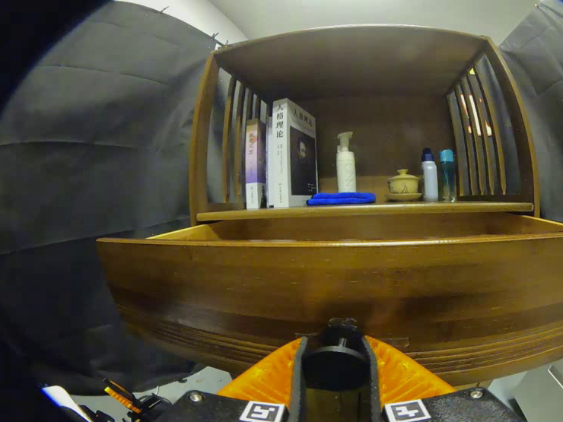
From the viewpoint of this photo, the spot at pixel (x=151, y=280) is 0.180 m away.
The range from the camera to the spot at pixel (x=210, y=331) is 0.162 m.
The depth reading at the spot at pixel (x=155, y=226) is 0.931 m.
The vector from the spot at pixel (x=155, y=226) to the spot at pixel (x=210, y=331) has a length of 0.899 m.
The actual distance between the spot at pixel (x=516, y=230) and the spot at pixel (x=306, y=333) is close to 0.340 m.
